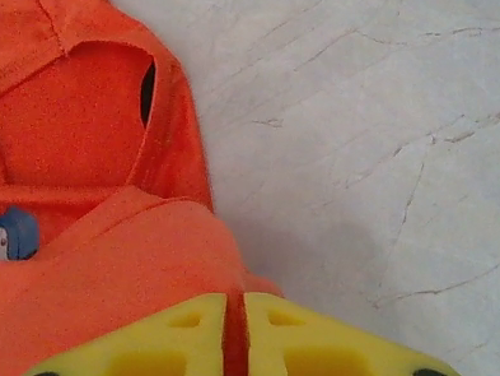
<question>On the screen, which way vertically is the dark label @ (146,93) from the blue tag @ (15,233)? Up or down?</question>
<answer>Up.</answer>
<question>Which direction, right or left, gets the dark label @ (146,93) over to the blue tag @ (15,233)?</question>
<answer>Left.</answer>
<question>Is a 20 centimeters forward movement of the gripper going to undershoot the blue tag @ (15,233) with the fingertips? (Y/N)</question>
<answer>N.</answer>
